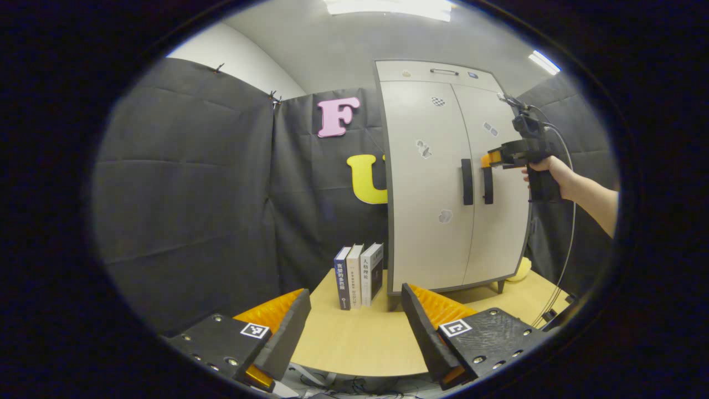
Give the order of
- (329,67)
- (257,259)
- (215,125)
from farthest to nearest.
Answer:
(329,67) → (257,259) → (215,125)

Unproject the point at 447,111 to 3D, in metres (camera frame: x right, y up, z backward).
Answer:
(0.309, 0.337, -0.456)

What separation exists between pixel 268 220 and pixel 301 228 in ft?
0.708

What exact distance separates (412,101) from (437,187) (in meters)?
0.334

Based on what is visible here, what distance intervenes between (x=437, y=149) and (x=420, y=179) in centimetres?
12.0

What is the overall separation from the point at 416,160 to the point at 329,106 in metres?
0.856

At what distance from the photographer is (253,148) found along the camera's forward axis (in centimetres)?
90.7

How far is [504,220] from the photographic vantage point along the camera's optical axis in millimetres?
462

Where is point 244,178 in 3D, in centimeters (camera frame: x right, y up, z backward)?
(-61.4, 14.3, -84.6)

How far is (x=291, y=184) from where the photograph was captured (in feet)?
3.463

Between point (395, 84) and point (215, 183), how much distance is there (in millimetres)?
908

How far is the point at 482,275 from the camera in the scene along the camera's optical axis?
0.492 meters

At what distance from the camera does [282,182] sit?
1.059 meters

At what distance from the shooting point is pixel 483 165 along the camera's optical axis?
0.436 metres

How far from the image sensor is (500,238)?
0.471 metres

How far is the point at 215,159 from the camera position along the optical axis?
0.649 metres

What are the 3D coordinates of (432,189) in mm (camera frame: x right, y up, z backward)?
(235, 41, -494)

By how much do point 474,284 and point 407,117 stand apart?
0.732m

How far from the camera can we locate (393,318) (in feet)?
1.753

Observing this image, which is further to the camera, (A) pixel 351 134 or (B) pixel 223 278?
(A) pixel 351 134

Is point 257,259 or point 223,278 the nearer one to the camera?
point 223,278

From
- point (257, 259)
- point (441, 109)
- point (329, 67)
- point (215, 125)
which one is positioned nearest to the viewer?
point (441, 109)

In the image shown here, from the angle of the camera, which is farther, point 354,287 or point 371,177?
point 371,177
